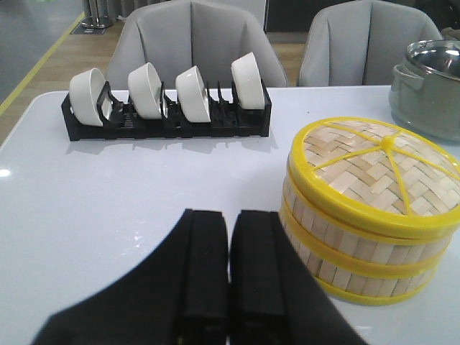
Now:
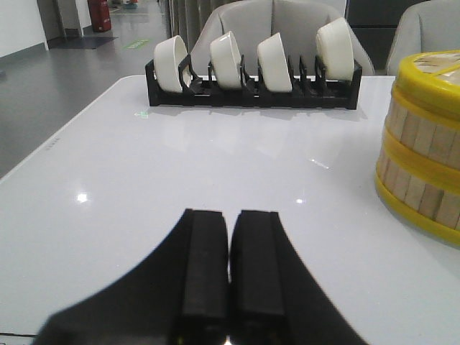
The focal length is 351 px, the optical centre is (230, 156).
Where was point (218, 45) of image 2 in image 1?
[136, 78]
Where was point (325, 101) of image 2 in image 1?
[241, 130]
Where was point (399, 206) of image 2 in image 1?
hidden
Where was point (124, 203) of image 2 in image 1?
[54, 280]
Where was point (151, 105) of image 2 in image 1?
[71, 140]
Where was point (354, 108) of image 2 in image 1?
[267, 135]
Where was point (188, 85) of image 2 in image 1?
[108, 117]
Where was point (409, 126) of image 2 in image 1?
[297, 206]
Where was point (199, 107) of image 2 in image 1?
[122, 139]
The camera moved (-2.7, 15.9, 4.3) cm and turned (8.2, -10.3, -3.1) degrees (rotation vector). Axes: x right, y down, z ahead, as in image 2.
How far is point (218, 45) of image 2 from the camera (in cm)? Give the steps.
In image 1: (136, 78)
Lens distortion: small
Corrected for the turn = (136, 78) rotated by (-8.2, 10.3, 3.1) degrees = (205, 128)
Shift in y = 128 - 45 = 83 px
Pixels from centre = 128 - 156 = -28 px
Depth = (focal length * move down - pixels from centre * move ahead) / shift = (351 * 15.9 - (-28) * 4.3) / 83 = (5580.9 - (-120.4)) / 83 = 5701.3 / 83 = 68.7 cm
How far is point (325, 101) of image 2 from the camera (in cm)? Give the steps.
In image 1: (241, 130)
Lens distortion: small
Corrected for the turn = (241, 130) rotated by (-8.2, 10.3, 3.1) degrees = (305, 183)
Shift in y = 183 - 101 = 82 px
Pixels from centre = 183 - 156 = 27 px
Depth = (focal length * move down - pixels from centre * move ahead) / shift = (351 * 15.9 - 27 * 4.3) / 82 = (5580.9 - 116.1) / 82 = 5464.8 / 82 = 66.6 cm
